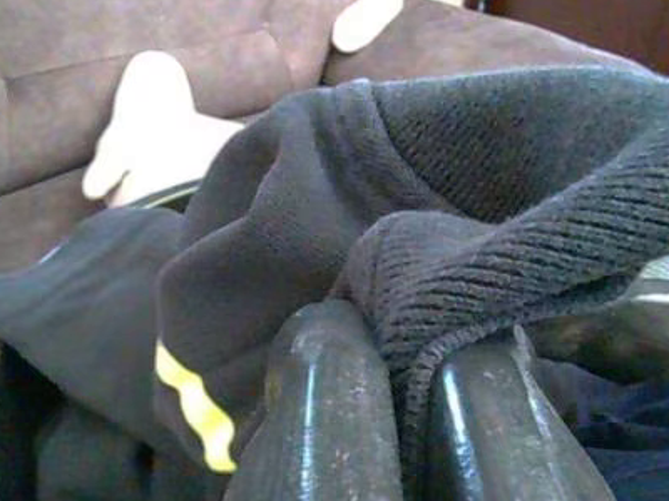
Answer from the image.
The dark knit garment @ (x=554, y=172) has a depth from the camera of 9.8 cm.
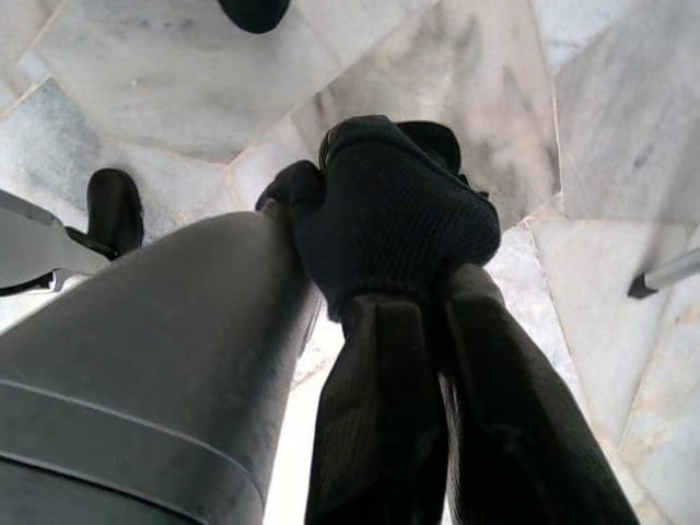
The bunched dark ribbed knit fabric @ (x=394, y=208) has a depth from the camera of 9.2 cm.
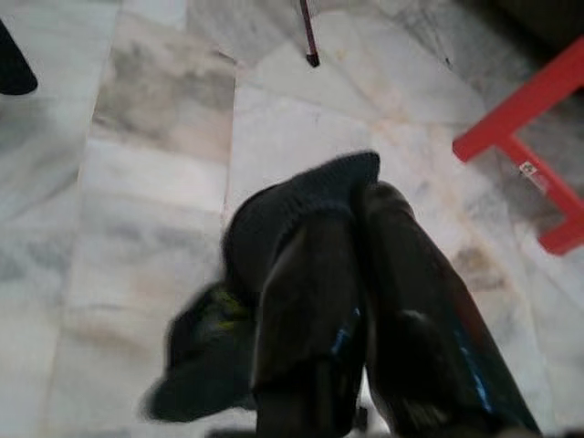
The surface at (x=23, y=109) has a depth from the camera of 81.2 cm.
